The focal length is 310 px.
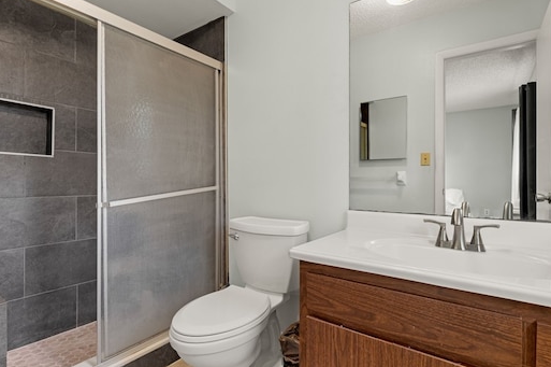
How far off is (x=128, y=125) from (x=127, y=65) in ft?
0.99

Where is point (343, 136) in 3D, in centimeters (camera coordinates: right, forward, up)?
(34, 162, 24)

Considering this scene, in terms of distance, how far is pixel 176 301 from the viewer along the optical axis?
71.2 inches

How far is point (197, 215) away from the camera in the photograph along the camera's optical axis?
195 cm

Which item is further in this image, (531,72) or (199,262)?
(199,262)

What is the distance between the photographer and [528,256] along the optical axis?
1089 mm

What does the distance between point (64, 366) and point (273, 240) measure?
4.35ft

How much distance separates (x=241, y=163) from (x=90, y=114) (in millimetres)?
1154

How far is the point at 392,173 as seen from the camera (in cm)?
152

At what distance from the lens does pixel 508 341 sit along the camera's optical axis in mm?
789

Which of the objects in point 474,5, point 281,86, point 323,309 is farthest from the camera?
point 281,86

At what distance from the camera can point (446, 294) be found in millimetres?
862

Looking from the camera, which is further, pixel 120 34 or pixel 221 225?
pixel 221 225

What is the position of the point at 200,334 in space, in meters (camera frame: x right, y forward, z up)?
(-0.29, 1.18, -0.58)

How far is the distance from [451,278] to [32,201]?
2217 millimetres

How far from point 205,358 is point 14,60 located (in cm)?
200

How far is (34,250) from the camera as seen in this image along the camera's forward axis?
6.04 ft

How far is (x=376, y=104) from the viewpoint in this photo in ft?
5.14

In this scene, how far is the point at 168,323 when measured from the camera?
1.76 meters

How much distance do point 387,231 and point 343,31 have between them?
3.35ft

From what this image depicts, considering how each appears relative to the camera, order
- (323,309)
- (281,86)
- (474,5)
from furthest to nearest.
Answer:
(281,86), (474,5), (323,309)

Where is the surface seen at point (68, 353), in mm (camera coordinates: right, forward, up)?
(-1222, 1735, -998)
